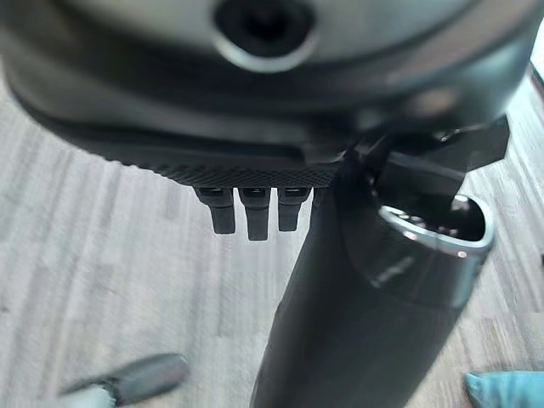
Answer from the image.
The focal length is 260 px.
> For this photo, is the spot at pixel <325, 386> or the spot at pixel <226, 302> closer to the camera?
The spot at pixel <325, 386>.
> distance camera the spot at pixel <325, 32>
4.6 centimeters.
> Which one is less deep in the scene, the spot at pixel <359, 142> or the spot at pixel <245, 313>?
The spot at pixel <359, 142>.
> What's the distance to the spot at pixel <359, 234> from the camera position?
6.6 centimeters.
